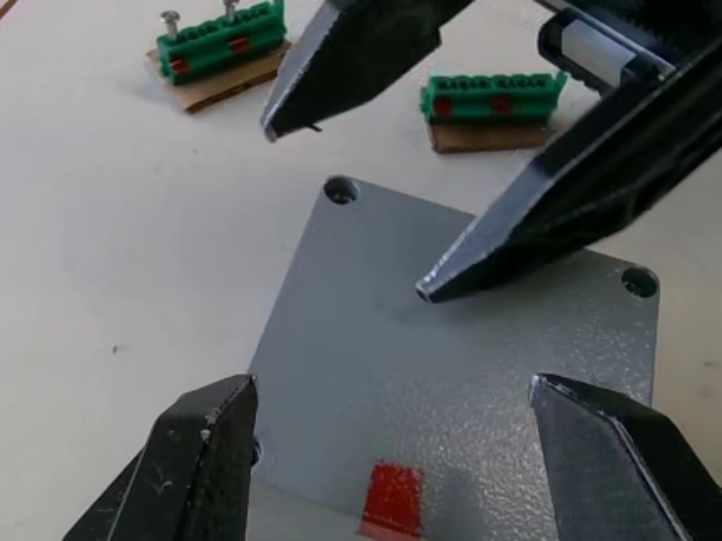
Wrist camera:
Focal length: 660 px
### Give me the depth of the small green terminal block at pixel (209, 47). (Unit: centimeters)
~22.3cm.

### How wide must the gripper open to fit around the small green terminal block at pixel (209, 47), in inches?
~0.6in.

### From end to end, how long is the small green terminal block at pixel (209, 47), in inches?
~1.8in.

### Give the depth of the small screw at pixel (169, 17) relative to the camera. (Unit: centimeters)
~20.9cm.

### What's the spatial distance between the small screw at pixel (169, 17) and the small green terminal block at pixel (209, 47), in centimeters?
~1.8cm.

